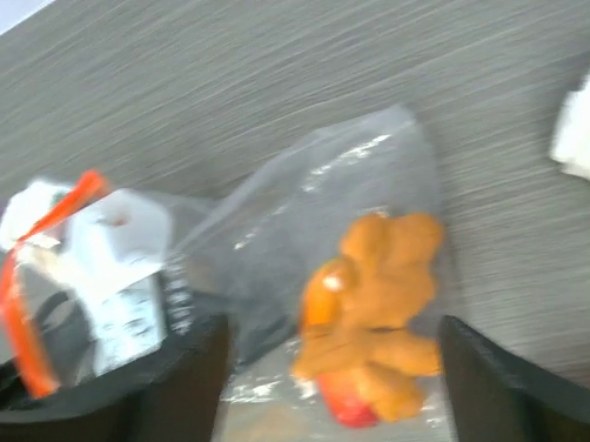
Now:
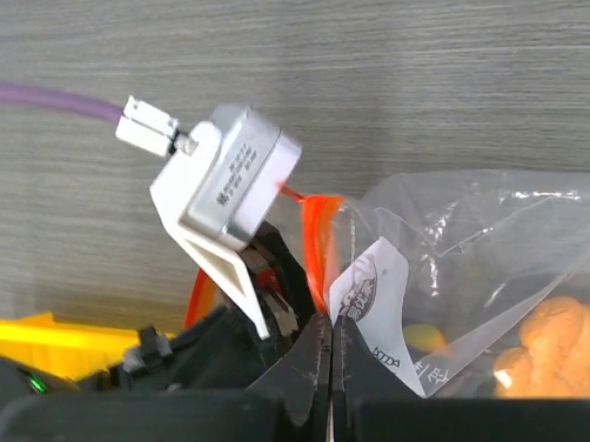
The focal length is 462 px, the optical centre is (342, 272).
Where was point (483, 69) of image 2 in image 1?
[258, 141]
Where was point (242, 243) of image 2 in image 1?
moved
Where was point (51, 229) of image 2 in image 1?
hidden
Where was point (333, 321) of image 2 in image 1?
moved
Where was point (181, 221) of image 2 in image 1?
moved
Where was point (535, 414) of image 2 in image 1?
on the gripper
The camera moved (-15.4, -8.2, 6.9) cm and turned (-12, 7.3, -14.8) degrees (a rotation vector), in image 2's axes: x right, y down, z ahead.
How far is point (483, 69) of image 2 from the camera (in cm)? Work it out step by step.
In image 1: (258, 141)
Lens distortion: small
Without the rotation = (258, 141) rotated by (12, -7.3, 14.8) degrees = (240, -5)
Disparity in x = 240 - 483 = -243 px
Pixels from centre = 240 - 342 = -102 px
Depth = (focal length · move right - pixels from centre · move ahead) / disparity = (462 · (-15.4) - (-102) · 6.9) / (-243) = (-7114.8 - (-703.8)) / (-243) = -6411 / (-243) = 26.4 cm
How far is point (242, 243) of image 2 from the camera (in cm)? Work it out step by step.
In image 1: it moved, so can't triangulate
Depth ≈ 15.8 cm
